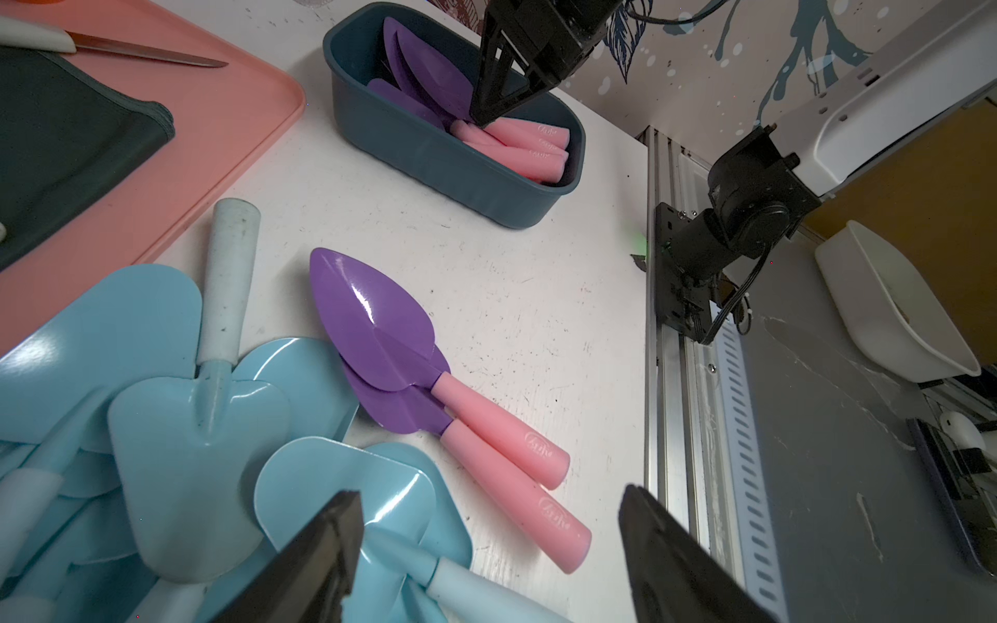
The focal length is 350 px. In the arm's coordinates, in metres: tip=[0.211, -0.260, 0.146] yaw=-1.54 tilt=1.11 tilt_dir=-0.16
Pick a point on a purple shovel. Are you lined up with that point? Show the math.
Purple shovel: pixel (379, 327)
Going straight down, the gripper lands at: (409, 532)
Gap right in the picture ≈ -0.037 m
Gap up in the picture ≈ 0.108 m
Picture right, in the arm's axes = (cos(yaw), sin(yaw)) = (cos(-1.54), sin(-1.54)) = (0.031, -1.000)
Picture up, in the arm's axes = (-sin(yaw), cos(yaw)) = (1.000, 0.031)
Move = gap right * picture right + gap up * picture up = -0.037 * (0.031, -1.000) + 0.108 * (1.000, 0.031) = (0.107, 0.040) m
Goal = tip + move = (0.211, -0.260) + (0.107, 0.040) = (0.318, -0.220) m
Length of the move = sqrt(0.107^2 + 0.040^2) = 0.114 m
Lined up (within 0.02 m)? 0.114 >= 0.02, so no
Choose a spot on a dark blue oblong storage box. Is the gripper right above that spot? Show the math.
Dark blue oblong storage box: pixel (382, 128)
Going straight down, the gripper lands at: (409, 532)
Gap right in the picture ≈ -0.066 m
Gap up in the picture ≈ 0.268 m
Picture right, in the arm's axes = (cos(yaw), sin(yaw)) = (cos(-1.54), sin(-1.54)) = (0.031, -1.000)
Picture up, in the arm's axes = (-sin(yaw), cos(yaw)) = (1.000, 0.031)
Move = gap right * picture right + gap up * picture up = -0.066 * (0.031, -1.000) + 0.268 * (1.000, 0.031) = (0.266, 0.074) m
Goal = tip + move = (0.211, -0.260) + (0.266, 0.074) = (0.477, -0.186) m
Length of the move = sqrt(0.266^2 + 0.074^2) = 0.276 m
Lined up (within 0.02 m)? 0.276 >= 0.02, so no
